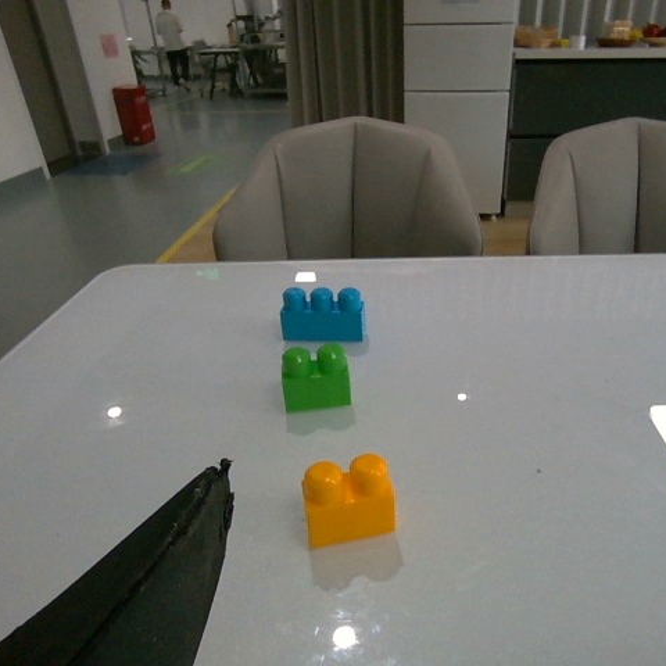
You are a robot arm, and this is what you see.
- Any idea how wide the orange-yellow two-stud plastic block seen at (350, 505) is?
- Something like 6.0 cm.
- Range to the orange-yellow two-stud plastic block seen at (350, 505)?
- The orange-yellow two-stud plastic block seen at (350, 505) sits about 38.3 cm away.
